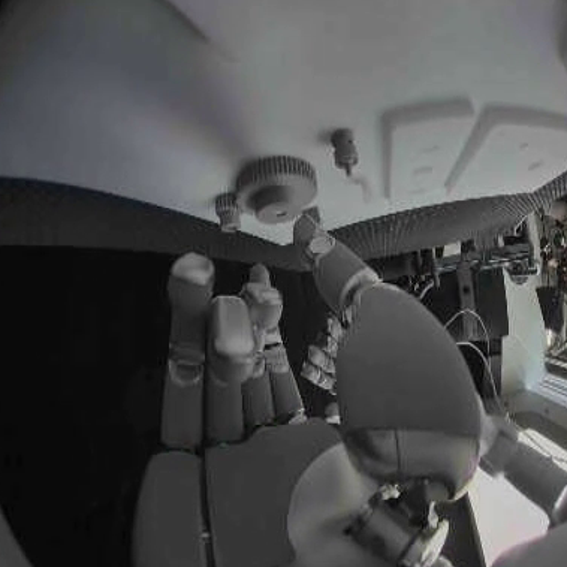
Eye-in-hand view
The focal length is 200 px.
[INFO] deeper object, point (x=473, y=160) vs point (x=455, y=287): Point (x=455, y=287)
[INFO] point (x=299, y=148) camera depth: 0.11 m
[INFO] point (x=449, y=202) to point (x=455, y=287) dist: 0.92 m
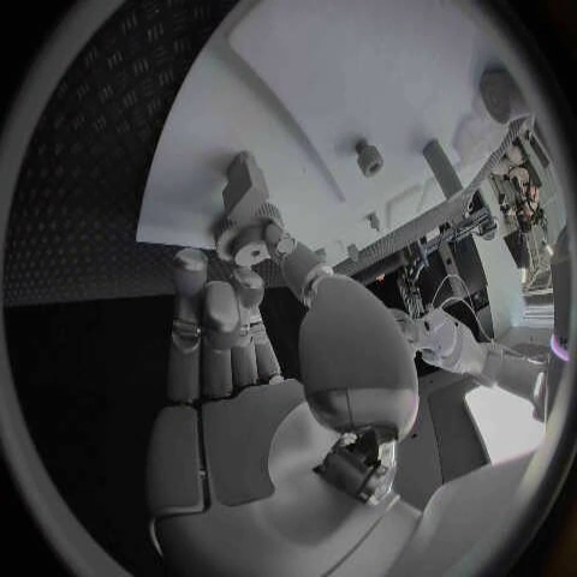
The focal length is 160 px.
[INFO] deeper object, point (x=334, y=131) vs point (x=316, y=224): Point (x=316, y=224)
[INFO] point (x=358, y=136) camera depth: 0.07 m
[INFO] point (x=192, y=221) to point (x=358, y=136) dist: 0.11 m
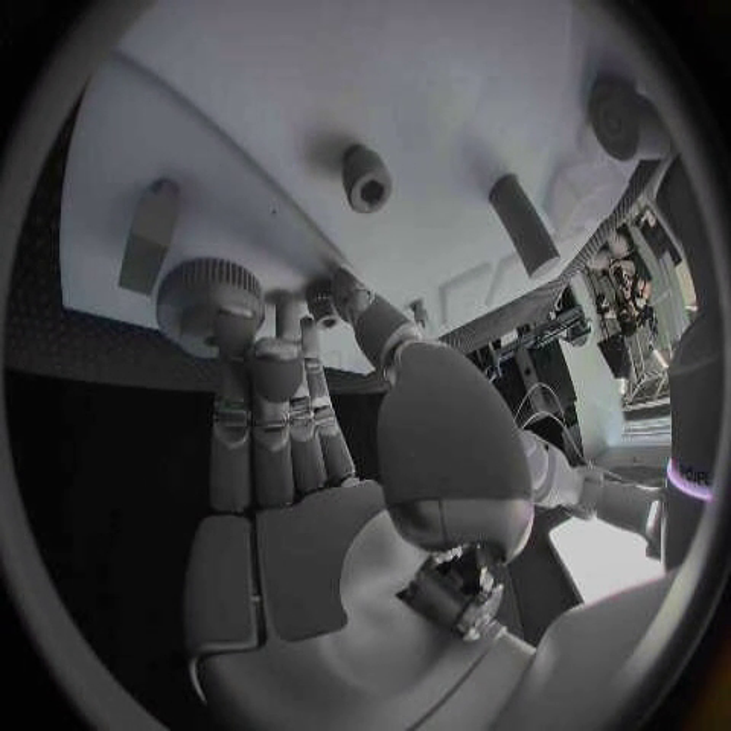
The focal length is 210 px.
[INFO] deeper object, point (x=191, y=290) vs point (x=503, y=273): Point (x=503, y=273)
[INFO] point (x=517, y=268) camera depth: 0.16 m
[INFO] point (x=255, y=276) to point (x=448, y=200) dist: 0.10 m
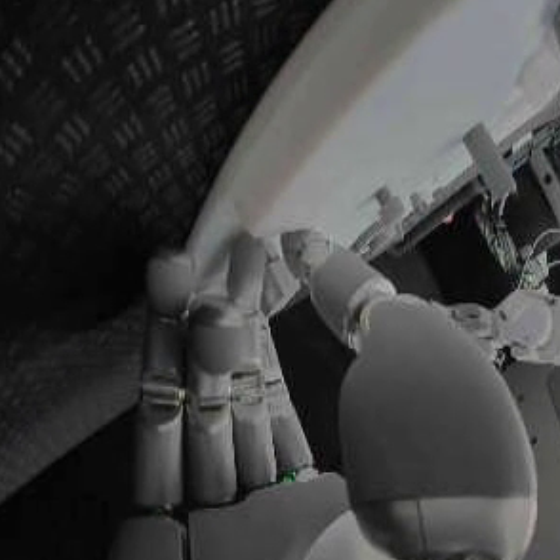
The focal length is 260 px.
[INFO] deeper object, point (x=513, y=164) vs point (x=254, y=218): Point (x=513, y=164)
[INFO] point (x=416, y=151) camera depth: 0.10 m
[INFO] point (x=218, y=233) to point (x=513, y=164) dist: 1.23 m
